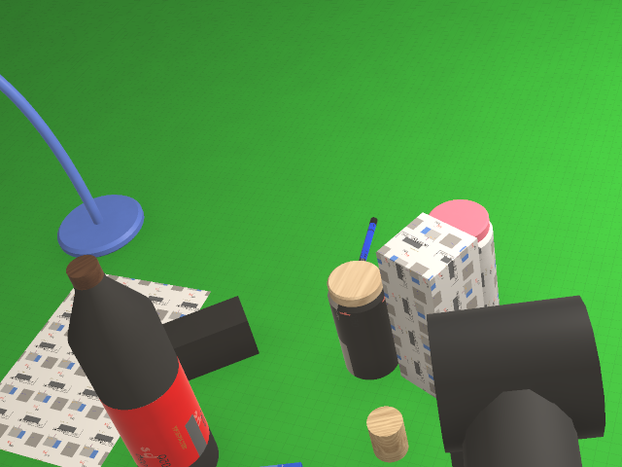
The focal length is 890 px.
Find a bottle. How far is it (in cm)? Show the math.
Position in the image: (136, 371)
Opposite edges: (92, 386), (173, 349)
Apparent size = √((173 − 92)² + (386 − 349)²) = 89 px
Actual size ≈ 8.6 cm
Distance from the camera = focal length × actual size / apparent size = 890 × 8.6 / 89 = 86.0 cm
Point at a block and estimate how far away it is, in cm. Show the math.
Position in the image: (212, 338)
Opposite edges: (200, 309), (222, 367)
Apparent size = √((222 − 200)² + (367 − 309)²) = 62 px
Actual size ≈ 7.7 cm
Distance from the camera = focal length × actual size / apparent size = 890 × 7.7 / 62 = 110.5 cm
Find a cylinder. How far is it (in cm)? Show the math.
Position in the image: (388, 434)
Opposite edges: (370, 438), (404, 430)
Apparent size = √((404 − 370)² + (438 − 430)²) = 35 px
Actual size ≈ 3.7 cm
Distance from the camera = focal length × actual size / apparent size = 890 × 3.7 / 35 = 94.1 cm
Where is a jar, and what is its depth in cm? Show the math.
Position in the image: (362, 319)
Opposite edges: (335, 326), (388, 315)
Apparent size = √((388 − 335)² + (326 − 315)²) = 54 px
Actual size ≈ 6.0 cm
Distance from the camera = focal length × actual size / apparent size = 890 × 6.0 / 54 = 98.9 cm
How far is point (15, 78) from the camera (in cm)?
179.3
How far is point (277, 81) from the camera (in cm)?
158.5
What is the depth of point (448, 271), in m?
0.882
